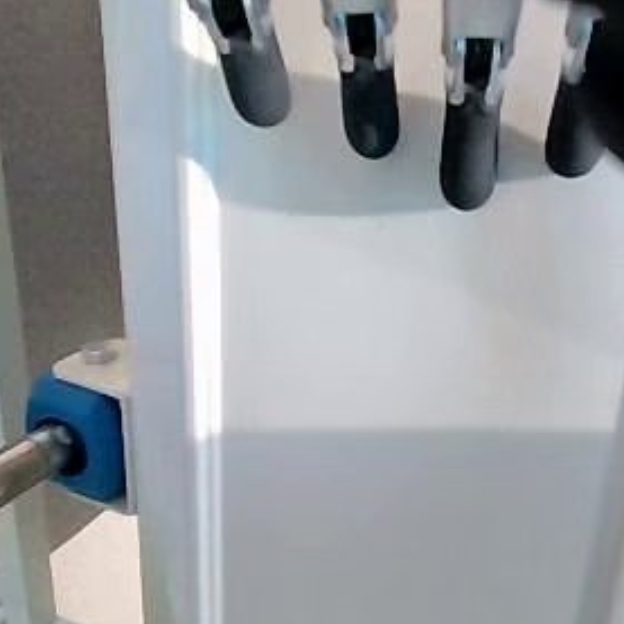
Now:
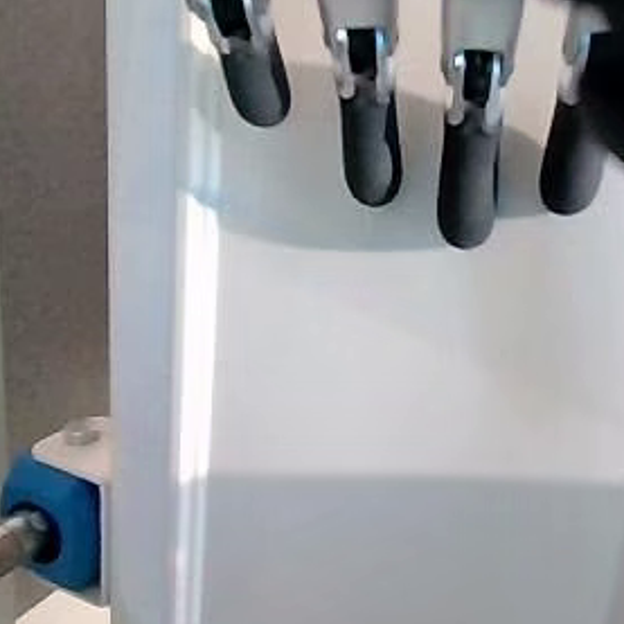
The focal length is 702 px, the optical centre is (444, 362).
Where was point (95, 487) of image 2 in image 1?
[116, 402]
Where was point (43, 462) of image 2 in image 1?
[64, 380]
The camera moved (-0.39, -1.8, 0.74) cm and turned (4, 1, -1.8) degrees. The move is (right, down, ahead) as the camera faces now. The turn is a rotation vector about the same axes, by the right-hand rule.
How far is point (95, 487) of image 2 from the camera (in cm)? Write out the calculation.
In image 1: (116, 402)
Lens distortion: small
With the camera's turn undone = (116, 402) rotated by (-4, -1, 1.8) degrees = (97, 441)
Shift in y = 441 - 487 = -46 px
Pixels from centre = 441 - 362 = 79 px
Depth = (focal length · move down - pixels from centre · move ahead) / shift = (702 · (-1.8) - 79 · 0.74) / (-46) = (-1263.6 - 58.46) / (-46) = -1322.06 / (-46) = 28.7 cm
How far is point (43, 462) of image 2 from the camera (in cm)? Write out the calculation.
In image 1: (64, 380)
Lens distortion: small
With the camera's turn undone = (64, 380) rotated by (-4, -1, 1.8) degrees = (45, 417)
Shift in y = 417 - 462 = -45 px
Pixels from centre = 417 - 362 = 55 px
Depth = (focal length · move down - pixels from centre · move ahead) / shift = (702 · (-1.8) - 55 · 0.74) / (-45) = (-1263.6 - 40.7) / (-45) = -1304.3 / (-45) = 29.0 cm
